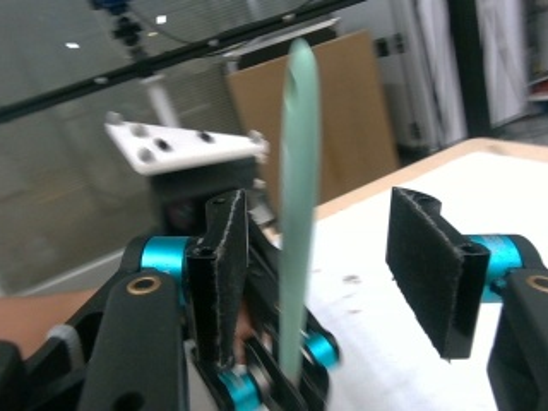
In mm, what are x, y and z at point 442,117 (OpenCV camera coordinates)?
(619, -324, 1350)

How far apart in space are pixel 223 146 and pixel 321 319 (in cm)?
25.5

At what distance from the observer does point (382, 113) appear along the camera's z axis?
2000mm

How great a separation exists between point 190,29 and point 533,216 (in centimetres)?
238.7

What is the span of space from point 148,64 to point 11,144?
5.186 feet

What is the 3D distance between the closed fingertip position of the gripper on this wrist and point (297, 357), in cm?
5.3

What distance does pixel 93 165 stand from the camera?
2298 mm

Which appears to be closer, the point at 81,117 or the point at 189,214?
the point at 189,214

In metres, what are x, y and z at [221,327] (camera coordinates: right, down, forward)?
(-0.011, 0.025, 0.076)

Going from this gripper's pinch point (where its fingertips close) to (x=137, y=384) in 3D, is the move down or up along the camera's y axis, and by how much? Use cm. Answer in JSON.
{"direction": "down", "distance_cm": 1.7}

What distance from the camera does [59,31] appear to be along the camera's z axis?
211.7cm

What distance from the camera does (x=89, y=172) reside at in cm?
230.5

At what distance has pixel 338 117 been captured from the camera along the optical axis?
1.952m

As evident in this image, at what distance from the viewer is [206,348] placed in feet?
0.252

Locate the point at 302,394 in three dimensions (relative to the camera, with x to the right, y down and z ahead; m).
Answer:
(0.010, 0.068, 0.134)

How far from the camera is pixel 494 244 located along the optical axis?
0.080 m

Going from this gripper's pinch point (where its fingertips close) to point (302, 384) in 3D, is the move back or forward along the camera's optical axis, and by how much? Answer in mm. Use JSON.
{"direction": "forward", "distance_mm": 23}

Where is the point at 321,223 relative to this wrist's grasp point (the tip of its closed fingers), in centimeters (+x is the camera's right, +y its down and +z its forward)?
(6.2, 2.1, 46.5)

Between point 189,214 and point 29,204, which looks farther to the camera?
point 29,204

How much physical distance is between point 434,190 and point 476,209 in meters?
0.091

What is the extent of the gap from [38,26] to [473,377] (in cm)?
259.3

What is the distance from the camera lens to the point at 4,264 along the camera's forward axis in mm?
2329

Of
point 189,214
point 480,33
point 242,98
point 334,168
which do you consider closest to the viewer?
point 189,214

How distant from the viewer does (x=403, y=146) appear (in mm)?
2357

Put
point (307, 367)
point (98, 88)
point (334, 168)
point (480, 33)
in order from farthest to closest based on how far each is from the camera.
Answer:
point (334, 168), point (480, 33), point (98, 88), point (307, 367)

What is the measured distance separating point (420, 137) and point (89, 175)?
2.014 m

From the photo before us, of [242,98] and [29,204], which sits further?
[29,204]
